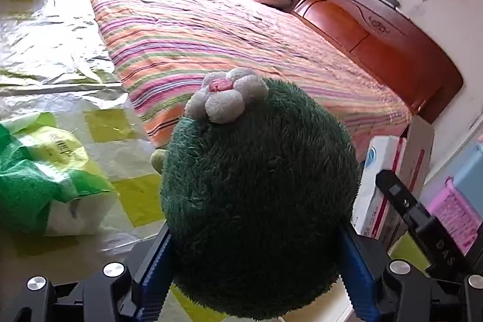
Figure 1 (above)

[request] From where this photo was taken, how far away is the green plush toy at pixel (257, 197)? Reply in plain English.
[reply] Roughly 9.8 centimetres.
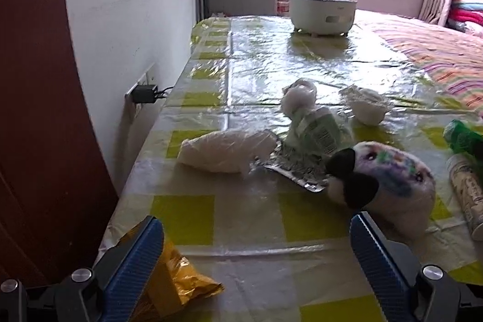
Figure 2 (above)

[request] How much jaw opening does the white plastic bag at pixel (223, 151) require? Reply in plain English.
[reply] My estimate is 4.0 centimetres.
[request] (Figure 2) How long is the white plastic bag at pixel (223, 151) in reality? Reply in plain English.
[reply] 8.8 centimetres, roughly.
